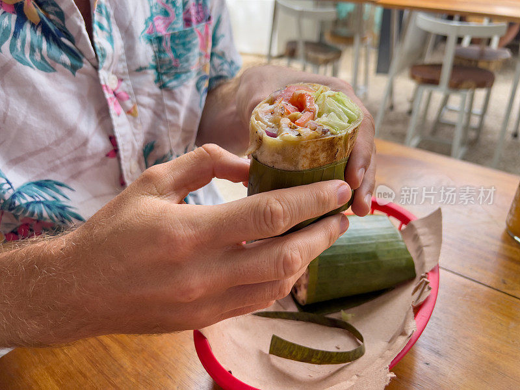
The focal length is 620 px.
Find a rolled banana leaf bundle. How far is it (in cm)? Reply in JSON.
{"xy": [301, 138], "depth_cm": 35.3}
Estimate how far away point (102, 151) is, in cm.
48.7
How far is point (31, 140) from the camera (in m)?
0.453
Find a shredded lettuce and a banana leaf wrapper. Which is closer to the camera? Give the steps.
Shredded lettuce: at (335, 110), depth ≈ 37.7 cm
Banana leaf wrapper: at (357, 263), depth ≈ 47.2 cm
Depths: 37.7 < 47.2
Closer to the camera: shredded lettuce
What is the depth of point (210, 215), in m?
0.340
